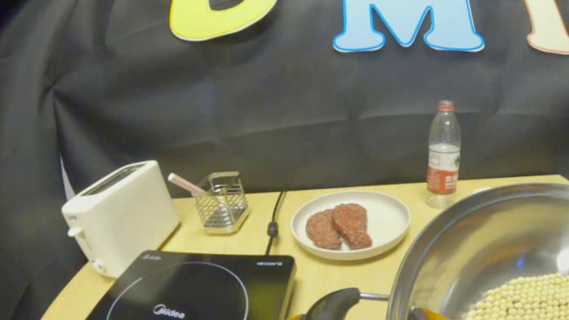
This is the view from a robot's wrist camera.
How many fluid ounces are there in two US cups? There are 16 US fluid ounces in two US cups.
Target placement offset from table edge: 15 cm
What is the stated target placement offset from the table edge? 15 cm
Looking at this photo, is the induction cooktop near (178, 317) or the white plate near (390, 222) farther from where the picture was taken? My answer is the white plate.
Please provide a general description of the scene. A light wooden table holds a toaster, a black cooktop, a small wire basket, a plate with two brown patties and a plastic bottle. A large metal vessel containing pale, round, bean-like items stands at the right. Behind the table hangs a dark covering with large colourful letters on it.
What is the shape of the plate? Round
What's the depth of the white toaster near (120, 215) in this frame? 43.7 cm.
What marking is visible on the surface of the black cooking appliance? A light circular line and the word Midea
